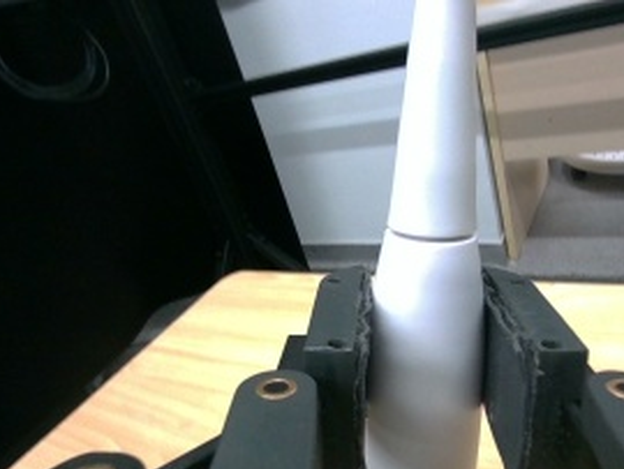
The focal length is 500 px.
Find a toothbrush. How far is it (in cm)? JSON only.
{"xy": [428, 340], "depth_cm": 9.0}
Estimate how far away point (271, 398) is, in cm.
6.8
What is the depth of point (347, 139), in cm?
147.7
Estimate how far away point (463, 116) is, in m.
0.084
